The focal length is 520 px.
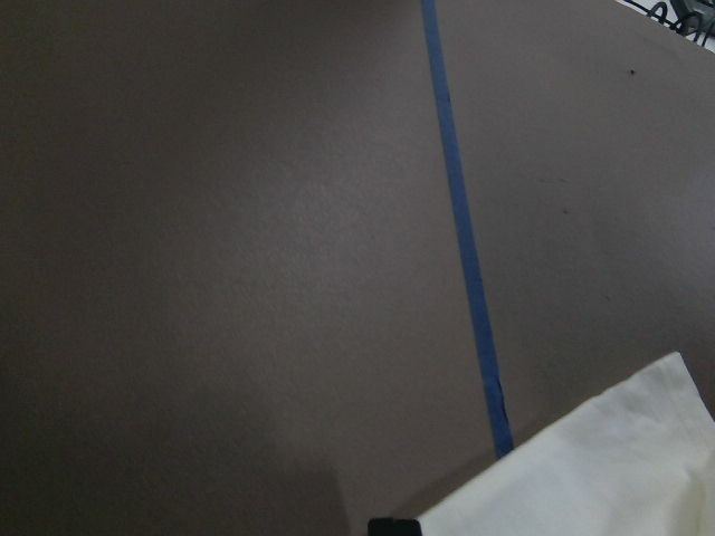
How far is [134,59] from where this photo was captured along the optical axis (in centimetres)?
19.8

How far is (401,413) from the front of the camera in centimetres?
19.6

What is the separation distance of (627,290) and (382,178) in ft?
0.517

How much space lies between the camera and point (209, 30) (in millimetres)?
219

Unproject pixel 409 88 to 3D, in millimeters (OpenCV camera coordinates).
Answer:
(26, -93, 265)

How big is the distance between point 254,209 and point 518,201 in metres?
0.145

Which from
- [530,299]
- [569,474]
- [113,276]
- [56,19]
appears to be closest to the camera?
[113,276]

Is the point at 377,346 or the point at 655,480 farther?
the point at 655,480

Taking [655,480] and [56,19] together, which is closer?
[56,19]

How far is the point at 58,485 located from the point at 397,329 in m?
0.124

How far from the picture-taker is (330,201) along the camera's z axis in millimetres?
217

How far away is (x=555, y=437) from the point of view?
221 millimetres

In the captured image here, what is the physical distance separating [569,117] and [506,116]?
2.26 inches

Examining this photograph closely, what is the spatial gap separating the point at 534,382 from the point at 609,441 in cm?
4.4

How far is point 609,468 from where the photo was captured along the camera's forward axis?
0.744ft

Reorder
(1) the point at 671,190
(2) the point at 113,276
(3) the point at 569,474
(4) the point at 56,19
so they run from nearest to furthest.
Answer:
1. (2) the point at 113,276
2. (4) the point at 56,19
3. (3) the point at 569,474
4. (1) the point at 671,190

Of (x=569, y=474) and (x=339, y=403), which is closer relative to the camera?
(x=339, y=403)

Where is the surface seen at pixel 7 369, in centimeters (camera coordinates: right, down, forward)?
(-9.8, 2.7, 14.5)

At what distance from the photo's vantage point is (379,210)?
8.94 inches

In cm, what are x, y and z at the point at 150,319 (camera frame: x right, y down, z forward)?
(-6.7, 1.6, 16.7)

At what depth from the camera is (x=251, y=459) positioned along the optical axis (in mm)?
165

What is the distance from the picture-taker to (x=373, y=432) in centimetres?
18.8

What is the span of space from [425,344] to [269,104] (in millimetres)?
120
